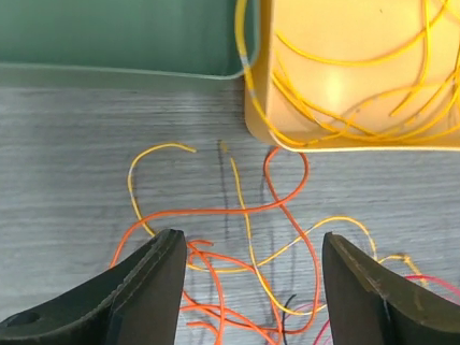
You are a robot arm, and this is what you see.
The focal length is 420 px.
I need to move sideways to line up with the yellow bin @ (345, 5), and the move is 5 centimeters to the right.
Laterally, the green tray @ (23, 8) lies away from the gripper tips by 11 centimeters to the left.
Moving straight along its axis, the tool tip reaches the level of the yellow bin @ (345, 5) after 15 centimeters.
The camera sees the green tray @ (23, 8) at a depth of 20 centimeters.
